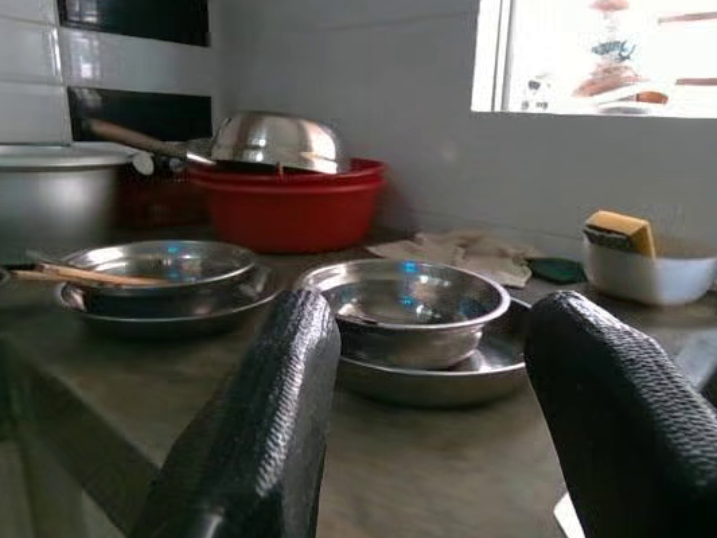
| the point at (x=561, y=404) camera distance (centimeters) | 8.4 |
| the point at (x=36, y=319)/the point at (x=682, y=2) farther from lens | point at (x=682, y=2) |
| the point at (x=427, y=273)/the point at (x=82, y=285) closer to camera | point at (x=82, y=285) |
